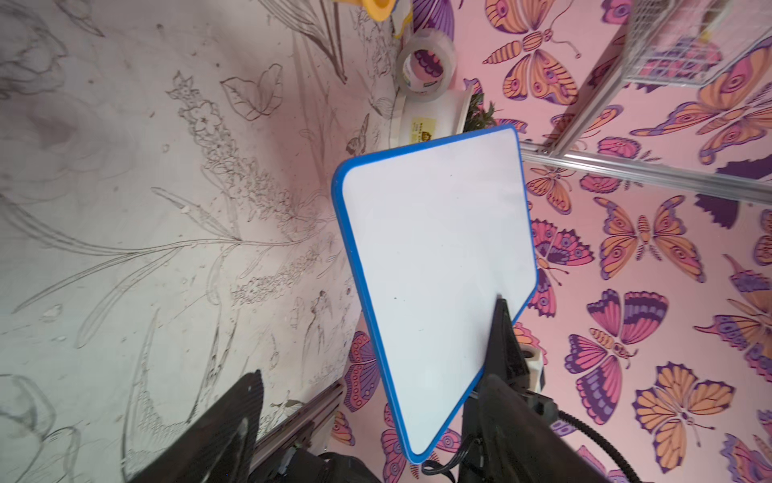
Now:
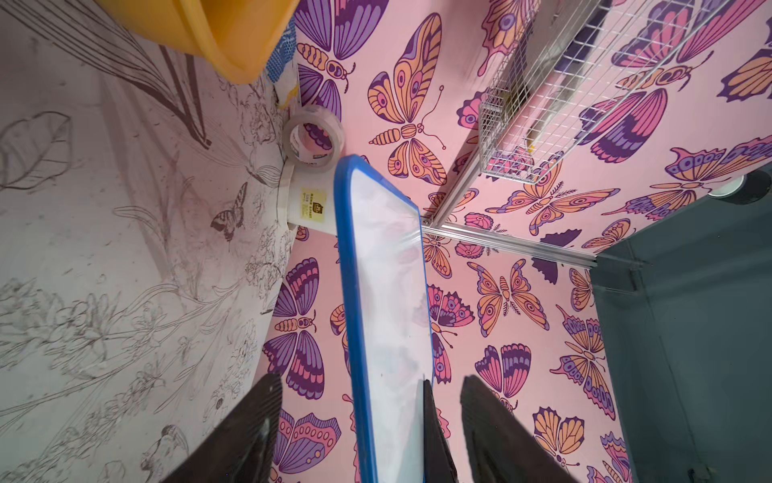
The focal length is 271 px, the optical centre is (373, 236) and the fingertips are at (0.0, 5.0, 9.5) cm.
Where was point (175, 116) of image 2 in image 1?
[327, 58]
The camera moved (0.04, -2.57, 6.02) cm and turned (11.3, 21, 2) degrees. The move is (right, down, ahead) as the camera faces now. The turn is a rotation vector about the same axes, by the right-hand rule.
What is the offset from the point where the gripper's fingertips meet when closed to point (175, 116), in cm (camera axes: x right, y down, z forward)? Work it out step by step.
Match in image 1: (327, 58)
Lens distortion: small
Corrected for the turn = (327, 58) rotated by (-11.3, -21, -2) degrees = (218, 112)
Disparity in x = 218 − 175 = 43 px
Pixels from centre = 218 − 373 = -155 px
Depth = (focal length × move right − pixels from centre × move ahead) ÷ disparity = (271 × 0.04 − (-155) × 6.02) ÷ 43 = (10.84 − (-933.1)) ÷ 43 = 943.94 ÷ 43 = 22.0 cm
Right of the camera ≈ -16.1 cm
Down from the camera ≈ -9.2 cm
From the fingertips = (right, down, depth) − fingertips = (-16.1, -9.2, 22.0) − (0.0, 5.0, 9.5) = (-16.1, -14.2, 12.5) cm
Between the fingers? no
